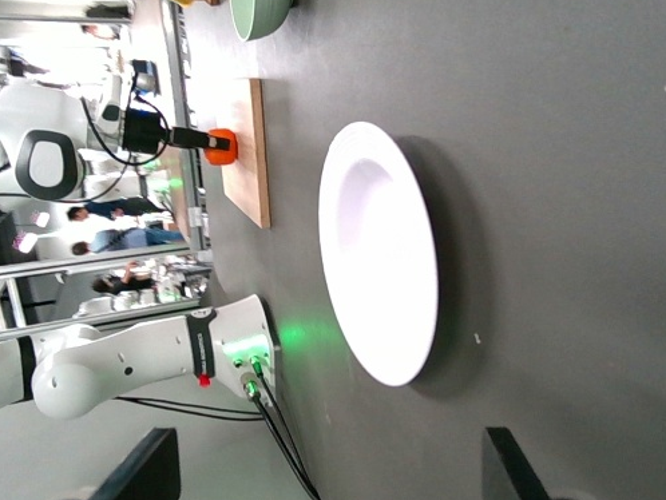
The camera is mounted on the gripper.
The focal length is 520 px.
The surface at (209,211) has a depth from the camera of 145 centimetres.
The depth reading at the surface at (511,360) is 33 centimetres.
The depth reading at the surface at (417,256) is 38 centimetres.
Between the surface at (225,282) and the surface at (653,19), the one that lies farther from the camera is the surface at (225,282).
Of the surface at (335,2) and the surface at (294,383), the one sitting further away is the surface at (294,383).
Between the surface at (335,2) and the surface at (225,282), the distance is 96 centimetres.
